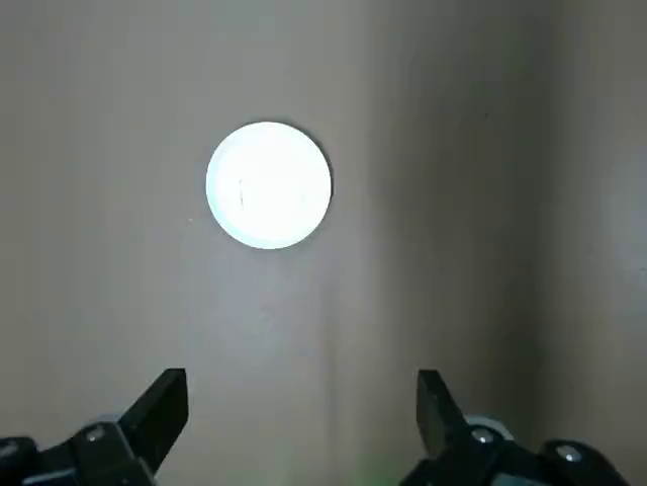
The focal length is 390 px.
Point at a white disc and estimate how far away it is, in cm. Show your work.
Location: (268, 172)
Endpoints: (268, 122), (268, 248)
Size in the image = 248 − 122 = 126 px
Real size ≈ 18.6 cm
Distance from the camera = focal length × real size ÷ size in the image = 390 × 18.6 ÷ 126 = 57.6 cm
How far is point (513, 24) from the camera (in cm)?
55.9
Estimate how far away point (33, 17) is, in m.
0.562
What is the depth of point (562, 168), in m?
0.589
